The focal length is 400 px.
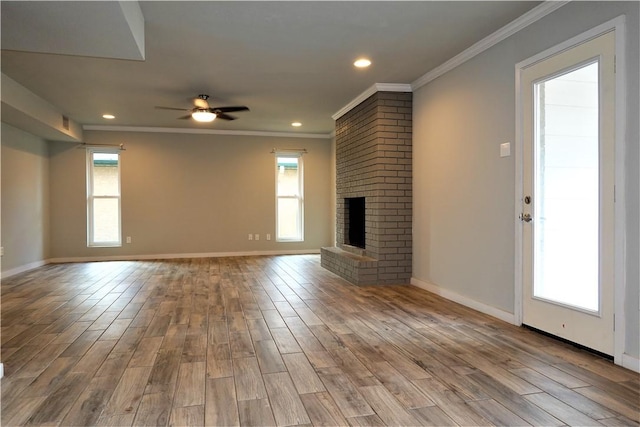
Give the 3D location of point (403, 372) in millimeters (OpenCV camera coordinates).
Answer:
(499, 950, 2416)

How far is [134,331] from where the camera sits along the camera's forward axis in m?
3.27

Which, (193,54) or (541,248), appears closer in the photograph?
(541,248)

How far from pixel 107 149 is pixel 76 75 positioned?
11.3 feet

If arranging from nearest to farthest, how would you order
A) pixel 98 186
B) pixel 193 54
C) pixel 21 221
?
1. pixel 193 54
2. pixel 21 221
3. pixel 98 186

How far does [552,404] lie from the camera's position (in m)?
2.01

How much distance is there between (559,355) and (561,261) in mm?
678

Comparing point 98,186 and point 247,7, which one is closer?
point 247,7

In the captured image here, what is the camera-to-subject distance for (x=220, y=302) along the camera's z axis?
168 inches

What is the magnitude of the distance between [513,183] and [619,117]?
995mm

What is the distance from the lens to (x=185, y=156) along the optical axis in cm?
815

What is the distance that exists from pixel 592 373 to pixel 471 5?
2644mm

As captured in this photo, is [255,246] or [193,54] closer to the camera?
[193,54]

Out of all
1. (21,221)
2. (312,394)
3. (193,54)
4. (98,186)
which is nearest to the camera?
(312,394)

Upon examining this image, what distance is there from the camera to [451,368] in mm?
2473

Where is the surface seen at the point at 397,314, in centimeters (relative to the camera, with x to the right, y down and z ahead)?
(72, 94, 375)

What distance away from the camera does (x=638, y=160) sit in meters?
2.39

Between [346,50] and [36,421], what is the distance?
365 centimetres

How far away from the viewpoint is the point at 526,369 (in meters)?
2.45

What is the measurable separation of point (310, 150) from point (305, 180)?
0.66m

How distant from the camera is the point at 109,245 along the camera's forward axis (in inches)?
311

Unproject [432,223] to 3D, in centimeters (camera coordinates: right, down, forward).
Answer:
(131, 12, 472)

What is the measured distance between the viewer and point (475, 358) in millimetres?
2633
